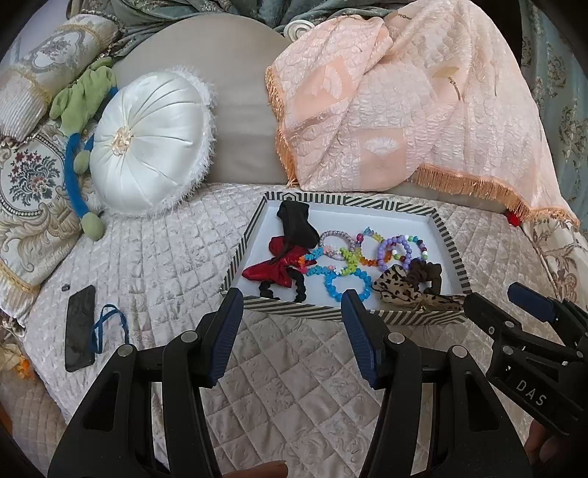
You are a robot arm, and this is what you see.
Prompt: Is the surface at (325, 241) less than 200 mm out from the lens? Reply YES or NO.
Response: NO

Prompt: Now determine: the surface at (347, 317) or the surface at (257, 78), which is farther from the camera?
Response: the surface at (257, 78)

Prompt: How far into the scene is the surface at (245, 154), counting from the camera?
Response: 528 mm

